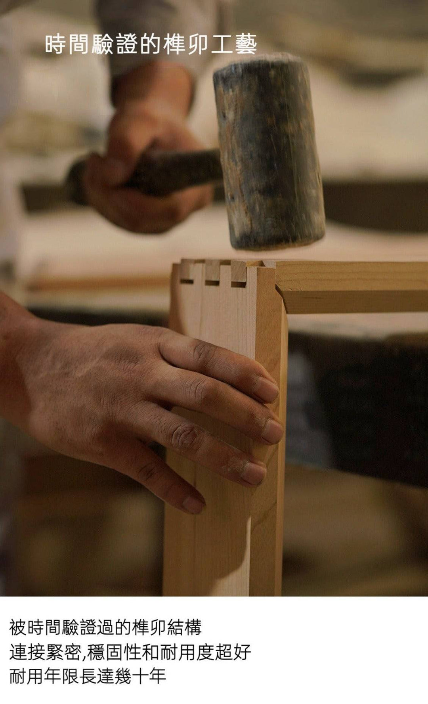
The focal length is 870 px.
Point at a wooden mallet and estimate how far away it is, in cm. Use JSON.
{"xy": [250, 157], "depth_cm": 64.1}
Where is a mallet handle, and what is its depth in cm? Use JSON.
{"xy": [158, 173], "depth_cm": 81.9}
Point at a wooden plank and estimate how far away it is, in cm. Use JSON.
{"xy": [231, 507], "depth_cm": 64.2}
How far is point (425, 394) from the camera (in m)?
0.73
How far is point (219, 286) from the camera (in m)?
0.64
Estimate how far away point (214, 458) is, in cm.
59.0
